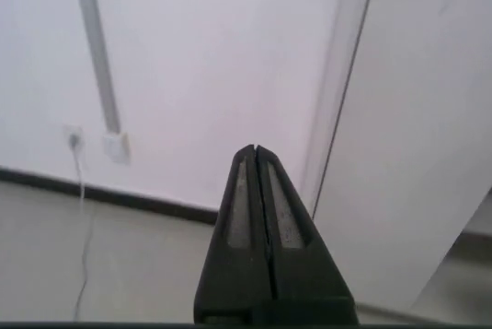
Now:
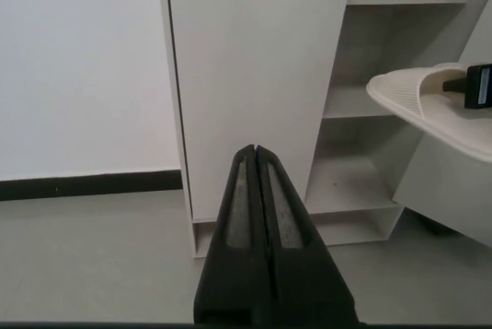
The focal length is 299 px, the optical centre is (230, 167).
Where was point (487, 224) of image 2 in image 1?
out of view
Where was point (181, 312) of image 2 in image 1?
out of view
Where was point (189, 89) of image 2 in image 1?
[330, 187]
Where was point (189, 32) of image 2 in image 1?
[345, 147]
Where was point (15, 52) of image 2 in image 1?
[179, 104]
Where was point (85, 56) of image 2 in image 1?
[231, 115]
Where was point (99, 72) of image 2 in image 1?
[240, 129]
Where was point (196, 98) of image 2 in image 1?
[333, 194]
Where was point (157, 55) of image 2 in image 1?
[293, 124]
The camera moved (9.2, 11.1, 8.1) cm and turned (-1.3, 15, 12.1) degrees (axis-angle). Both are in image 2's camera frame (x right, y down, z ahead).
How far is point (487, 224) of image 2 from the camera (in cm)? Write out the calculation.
Match in image 1: out of view, so can't triangulate
Estimated depth ≈ 53.6 cm
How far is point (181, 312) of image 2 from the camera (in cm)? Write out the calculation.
Match in image 1: out of view, so can't triangulate
Estimated depth ≈ 59.5 cm
